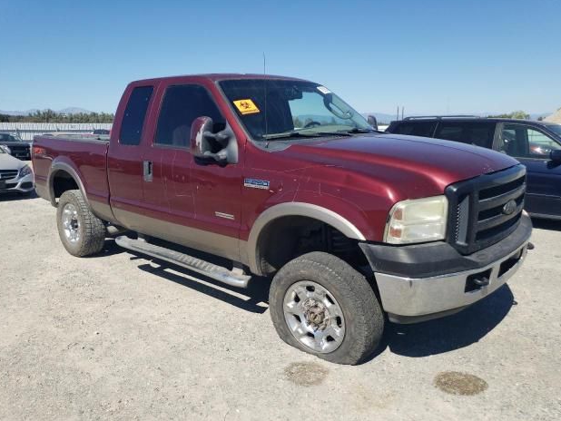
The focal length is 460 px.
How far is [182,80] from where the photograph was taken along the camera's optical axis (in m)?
4.30

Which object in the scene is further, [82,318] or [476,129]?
[476,129]

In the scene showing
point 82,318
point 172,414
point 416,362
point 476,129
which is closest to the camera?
point 172,414

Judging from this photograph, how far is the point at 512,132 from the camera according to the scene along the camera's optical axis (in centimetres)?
729

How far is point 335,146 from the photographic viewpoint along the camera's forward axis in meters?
3.39

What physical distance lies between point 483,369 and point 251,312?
195cm

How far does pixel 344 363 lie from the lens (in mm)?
3227

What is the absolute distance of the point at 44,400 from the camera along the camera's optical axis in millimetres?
2918

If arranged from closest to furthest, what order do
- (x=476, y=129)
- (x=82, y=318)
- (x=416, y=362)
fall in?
(x=416, y=362) < (x=82, y=318) < (x=476, y=129)

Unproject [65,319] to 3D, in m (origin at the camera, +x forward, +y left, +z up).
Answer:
(4.09, 1.89, -0.96)

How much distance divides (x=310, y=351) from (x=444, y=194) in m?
1.49

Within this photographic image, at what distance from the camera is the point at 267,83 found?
14.0 feet

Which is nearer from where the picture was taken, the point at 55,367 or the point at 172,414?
the point at 172,414

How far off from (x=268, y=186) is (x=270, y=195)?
0.07 meters

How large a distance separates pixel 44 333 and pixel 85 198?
207 centimetres

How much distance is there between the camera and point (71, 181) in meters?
6.39

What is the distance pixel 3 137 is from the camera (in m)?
20.3

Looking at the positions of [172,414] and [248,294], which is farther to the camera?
[248,294]

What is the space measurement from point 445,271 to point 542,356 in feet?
4.13

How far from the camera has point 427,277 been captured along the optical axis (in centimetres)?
273

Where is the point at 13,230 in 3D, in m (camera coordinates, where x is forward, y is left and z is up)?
(7.47, 4.30, -0.31)

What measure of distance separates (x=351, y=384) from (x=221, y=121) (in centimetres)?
228

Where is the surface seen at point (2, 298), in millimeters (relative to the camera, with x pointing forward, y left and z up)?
(4595, 2752, -867)
